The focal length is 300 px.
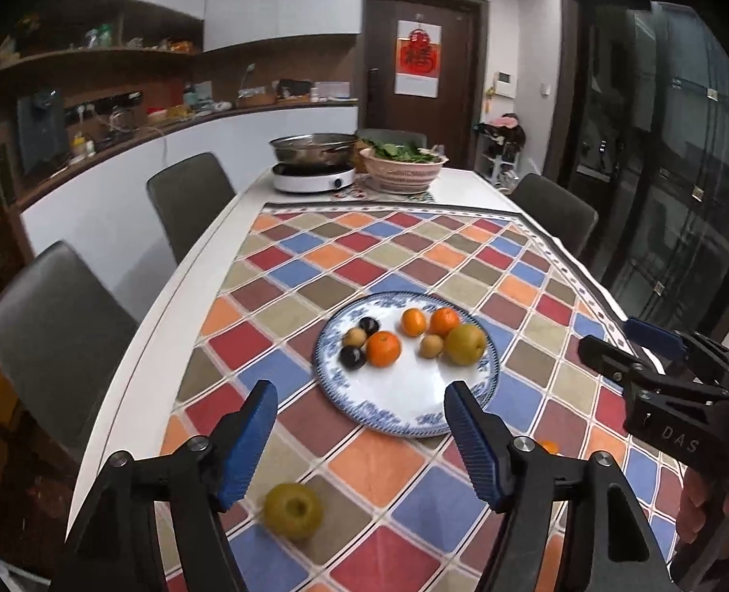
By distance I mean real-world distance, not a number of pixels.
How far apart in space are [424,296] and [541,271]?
0.299m

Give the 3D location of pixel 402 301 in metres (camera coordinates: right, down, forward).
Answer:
(0.054, 0.007, 0.413)

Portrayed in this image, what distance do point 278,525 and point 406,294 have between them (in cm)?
33.2

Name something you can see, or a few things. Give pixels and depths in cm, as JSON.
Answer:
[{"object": "blue-and-white plate", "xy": [403, 406], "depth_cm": 28.7}, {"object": "hotpot cooker", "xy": [314, 167], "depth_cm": 74.7}, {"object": "yellow pear", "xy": [464, 344], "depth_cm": 31.3}, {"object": "green-yellow apple", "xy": [293, 511], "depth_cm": 17.0}]

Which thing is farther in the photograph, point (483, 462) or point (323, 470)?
point (323, 470)

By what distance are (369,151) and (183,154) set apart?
987 millimetres

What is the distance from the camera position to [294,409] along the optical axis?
284mm

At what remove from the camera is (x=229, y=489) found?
0.205 feet

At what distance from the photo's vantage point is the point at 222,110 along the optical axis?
1587 mm

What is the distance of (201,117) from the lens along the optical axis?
1321 millimetres

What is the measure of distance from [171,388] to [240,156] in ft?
6.182

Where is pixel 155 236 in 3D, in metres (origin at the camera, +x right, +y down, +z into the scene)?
(-0.869, -0.260, 1.004)

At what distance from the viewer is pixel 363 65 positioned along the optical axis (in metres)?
1.683

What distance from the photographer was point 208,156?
830 mm

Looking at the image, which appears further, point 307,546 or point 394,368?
point 394,368

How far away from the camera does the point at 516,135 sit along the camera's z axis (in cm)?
171.6

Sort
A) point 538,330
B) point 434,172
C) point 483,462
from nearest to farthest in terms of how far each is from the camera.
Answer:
point 483,462 < point 538,330 < point 434,172

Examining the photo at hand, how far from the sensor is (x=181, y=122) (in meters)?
1.160
